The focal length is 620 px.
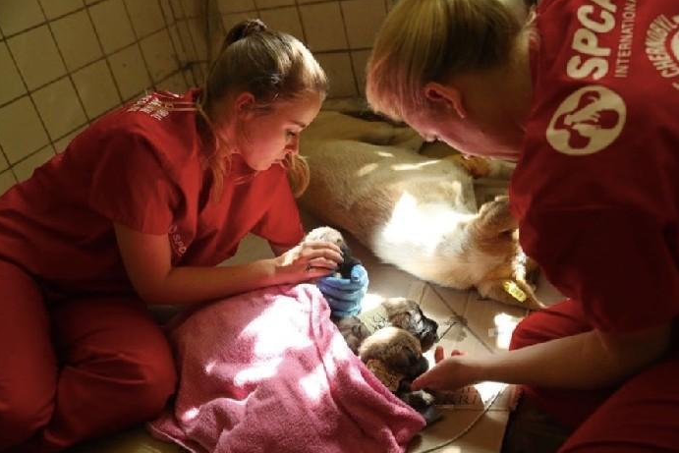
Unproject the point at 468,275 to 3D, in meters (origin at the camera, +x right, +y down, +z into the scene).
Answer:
(0.25, 0.10, 1.22)

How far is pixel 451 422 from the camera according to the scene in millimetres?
995

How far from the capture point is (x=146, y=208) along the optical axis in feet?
3.27

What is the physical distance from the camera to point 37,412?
986 mm

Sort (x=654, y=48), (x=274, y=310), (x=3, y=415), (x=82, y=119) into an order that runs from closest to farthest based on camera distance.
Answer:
(x=654, y=48) < (x=3, y=415) < (x=274, y=310) < (x=82, y=119)

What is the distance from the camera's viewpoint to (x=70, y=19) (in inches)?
67.3

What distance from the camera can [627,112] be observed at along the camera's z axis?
0.59m

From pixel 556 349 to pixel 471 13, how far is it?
16.6 inches

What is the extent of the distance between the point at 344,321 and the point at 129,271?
1.30ft

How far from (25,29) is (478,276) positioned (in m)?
1.30

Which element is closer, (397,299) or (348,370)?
(348,370)

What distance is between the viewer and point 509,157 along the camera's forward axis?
783 mm

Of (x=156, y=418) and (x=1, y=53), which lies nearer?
(x=156, y=418)

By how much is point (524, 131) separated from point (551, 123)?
10cm

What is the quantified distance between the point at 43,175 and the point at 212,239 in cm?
32

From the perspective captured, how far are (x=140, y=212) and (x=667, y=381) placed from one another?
0.78 m

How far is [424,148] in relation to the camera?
5.52 feet

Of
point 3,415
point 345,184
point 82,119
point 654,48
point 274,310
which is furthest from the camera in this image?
point 82,119

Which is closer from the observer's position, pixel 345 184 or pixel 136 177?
pixel 136 177

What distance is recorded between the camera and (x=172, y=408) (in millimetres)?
1090

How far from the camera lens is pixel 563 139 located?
61 centimetres

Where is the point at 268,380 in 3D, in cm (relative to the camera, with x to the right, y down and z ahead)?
(-11, 25, 99)

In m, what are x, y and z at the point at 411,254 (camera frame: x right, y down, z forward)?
(0.15, 0.06, 1.28)
